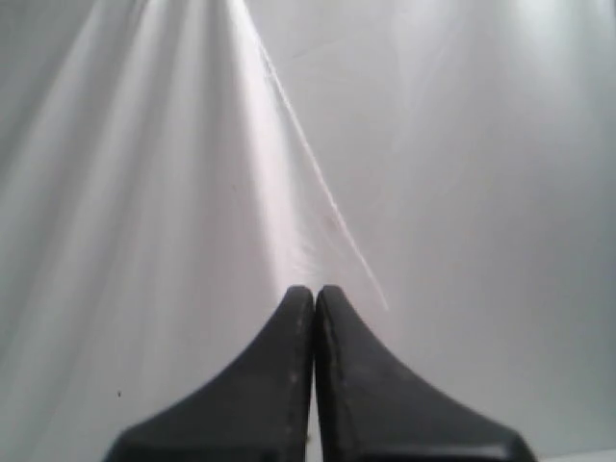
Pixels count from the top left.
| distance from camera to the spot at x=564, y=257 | 25.5 in |
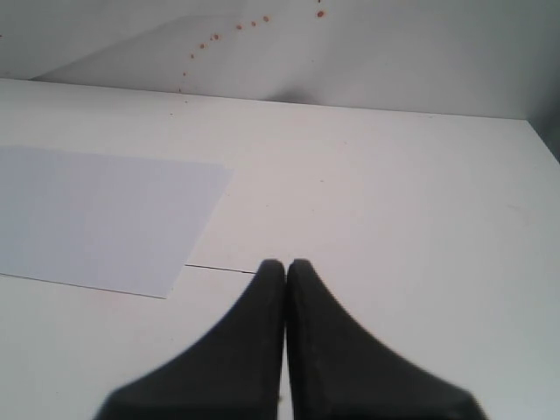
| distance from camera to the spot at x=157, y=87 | 28.3 in |
